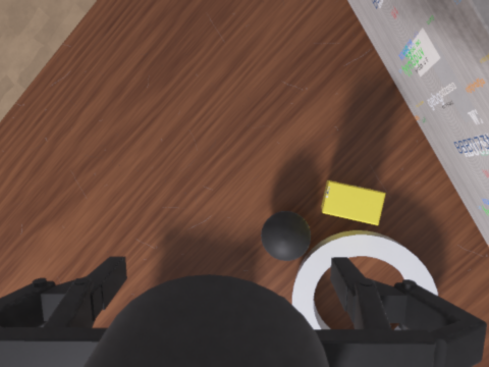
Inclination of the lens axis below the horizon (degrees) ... 79
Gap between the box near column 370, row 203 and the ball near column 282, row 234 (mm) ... 16
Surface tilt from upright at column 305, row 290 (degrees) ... 90
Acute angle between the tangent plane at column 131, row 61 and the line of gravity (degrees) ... 90
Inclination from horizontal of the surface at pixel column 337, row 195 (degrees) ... 0
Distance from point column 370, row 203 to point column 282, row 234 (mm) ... 68
